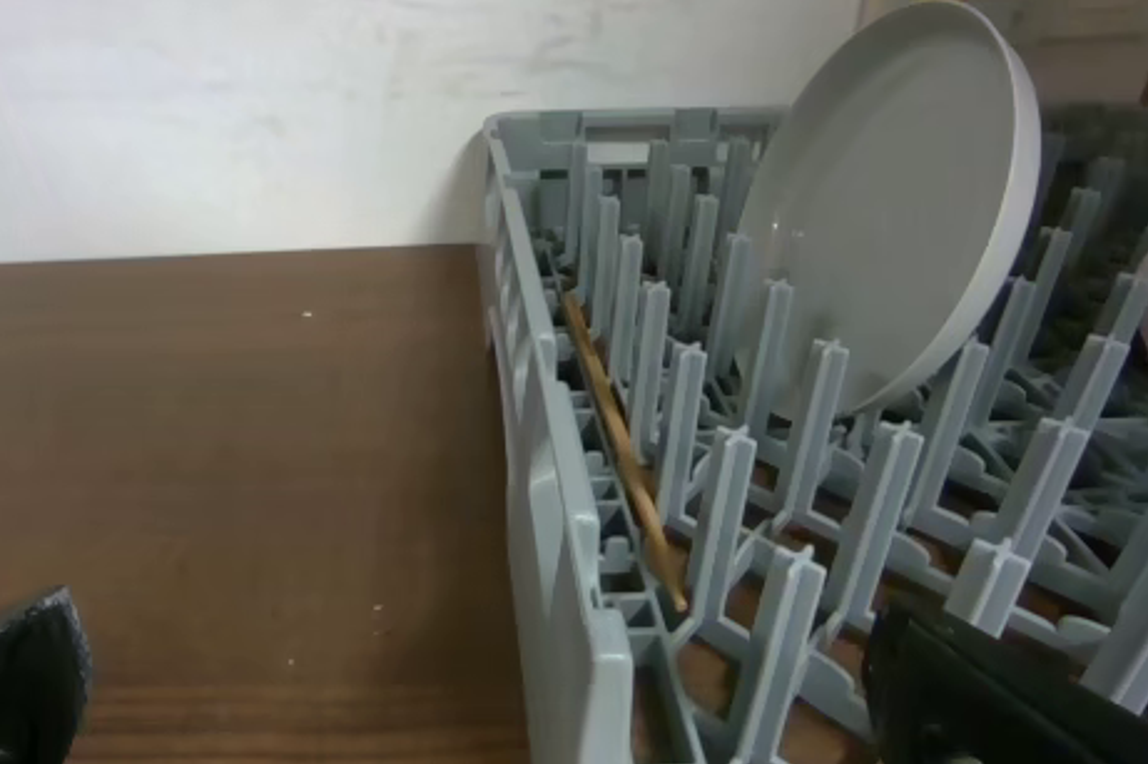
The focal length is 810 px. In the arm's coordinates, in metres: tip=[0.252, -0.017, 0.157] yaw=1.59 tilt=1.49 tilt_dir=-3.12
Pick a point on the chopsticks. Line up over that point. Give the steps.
Chopsticks: at (618, 439)
Spot straight below the gripper: below the picture
Offset right in the picture ≈ 0.068 m
Offset up in the picture ≈ 0.234 m
Picture right, in the arm's axes = (cos(yaw), sin(yaw)) = (cos(1.59), sin(1.59)) = (-0.019, 1.000)
Picture up, in the arm's axes = (-sin(yaw), cos(yaw)) = (-1.000, -0.019)
Move = offset right * picture right + offset up * picture up = 0.068 * (-0.019, 1.000) + 0.234 * (-1.000, -0.019) = (-0.235, 0.064) m
Target = tip + move = (0.252, -0.017) + (-0.235, 0.064) = (0.017, 0.047) m
Length of the move = sqrt((-0.235)^2 + 0.064^2) = 0.244 m
Lined up before the move (within 0.02 m)? 0.244 >= 0.02, so no
